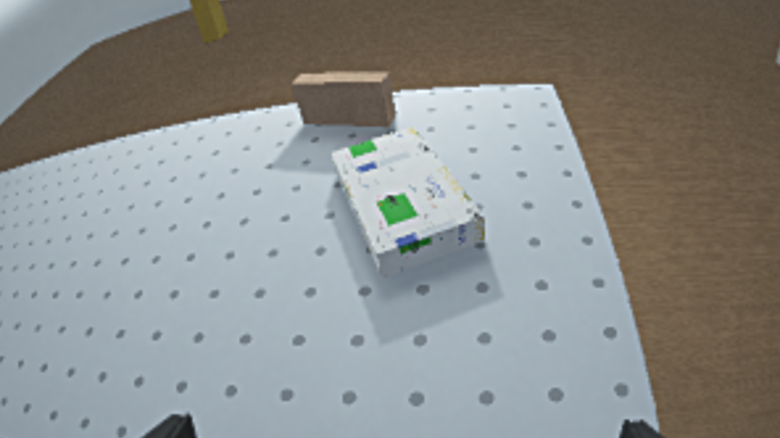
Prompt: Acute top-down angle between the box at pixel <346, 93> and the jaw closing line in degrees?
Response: 18°

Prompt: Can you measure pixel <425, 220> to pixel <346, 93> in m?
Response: 0.246m

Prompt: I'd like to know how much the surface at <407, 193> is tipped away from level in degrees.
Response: 0°

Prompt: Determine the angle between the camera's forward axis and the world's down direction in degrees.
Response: 48°

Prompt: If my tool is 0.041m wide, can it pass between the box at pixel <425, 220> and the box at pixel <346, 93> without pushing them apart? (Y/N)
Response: Y

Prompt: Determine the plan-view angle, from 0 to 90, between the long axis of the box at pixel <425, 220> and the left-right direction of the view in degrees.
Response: 71°

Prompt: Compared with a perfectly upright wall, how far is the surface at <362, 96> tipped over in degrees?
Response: 3°

